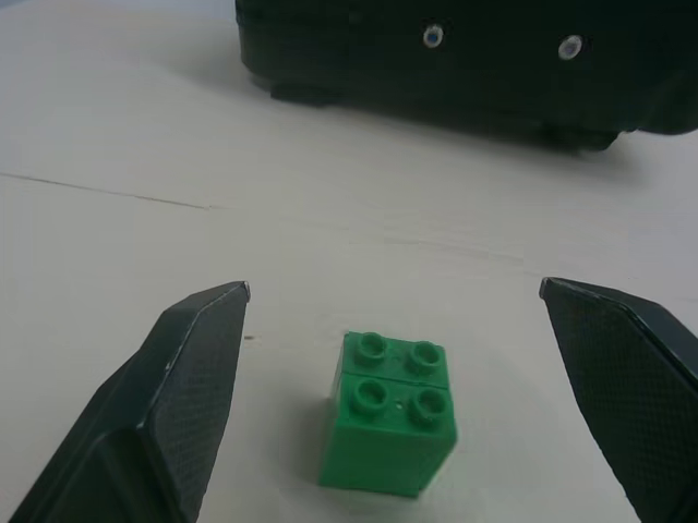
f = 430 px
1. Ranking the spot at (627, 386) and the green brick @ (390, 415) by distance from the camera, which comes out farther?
The green brick @ (390, 415)
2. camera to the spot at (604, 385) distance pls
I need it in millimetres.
78 millimetres
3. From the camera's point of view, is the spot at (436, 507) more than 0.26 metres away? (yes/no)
No
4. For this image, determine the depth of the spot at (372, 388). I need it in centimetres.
11.2 centimetres
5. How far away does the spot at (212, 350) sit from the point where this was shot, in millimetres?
78 millimetres
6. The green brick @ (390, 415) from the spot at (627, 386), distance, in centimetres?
5.5 centimetres
